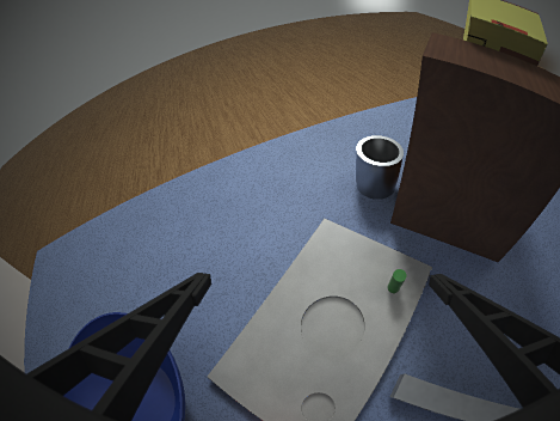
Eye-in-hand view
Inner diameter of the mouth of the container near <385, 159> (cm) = 3.9
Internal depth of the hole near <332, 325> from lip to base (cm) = 0.3
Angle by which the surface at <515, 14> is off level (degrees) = 23
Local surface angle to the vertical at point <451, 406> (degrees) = 90
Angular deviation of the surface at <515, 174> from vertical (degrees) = 0
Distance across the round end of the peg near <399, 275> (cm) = 1.1
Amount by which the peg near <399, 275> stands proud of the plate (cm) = 2.5
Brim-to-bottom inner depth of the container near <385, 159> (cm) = 4.7
